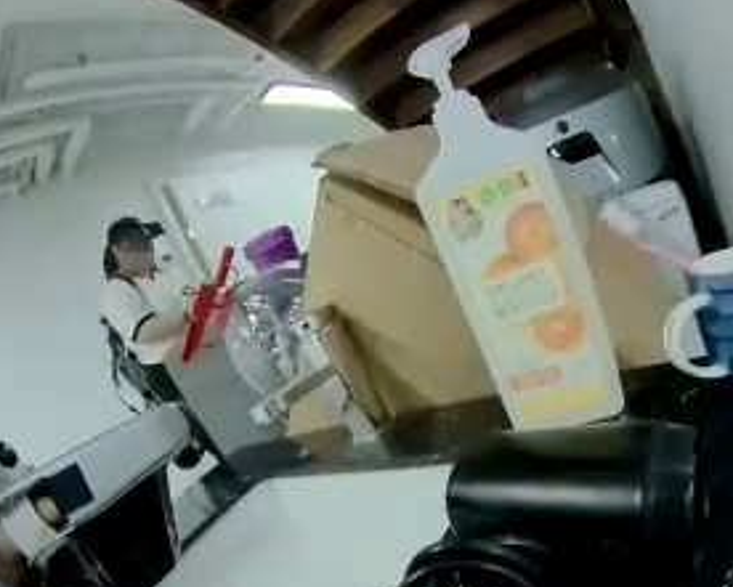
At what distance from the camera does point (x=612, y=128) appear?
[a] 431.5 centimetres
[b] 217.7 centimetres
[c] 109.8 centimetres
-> c
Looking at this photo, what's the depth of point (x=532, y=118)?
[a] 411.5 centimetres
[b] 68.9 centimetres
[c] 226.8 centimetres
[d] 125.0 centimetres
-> d
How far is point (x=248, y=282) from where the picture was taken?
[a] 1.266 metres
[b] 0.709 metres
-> b
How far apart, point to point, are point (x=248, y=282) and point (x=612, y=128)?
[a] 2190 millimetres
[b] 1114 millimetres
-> b
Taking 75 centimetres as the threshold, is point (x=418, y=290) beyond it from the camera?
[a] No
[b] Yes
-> a
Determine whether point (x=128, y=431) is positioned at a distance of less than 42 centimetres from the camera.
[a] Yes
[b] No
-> a
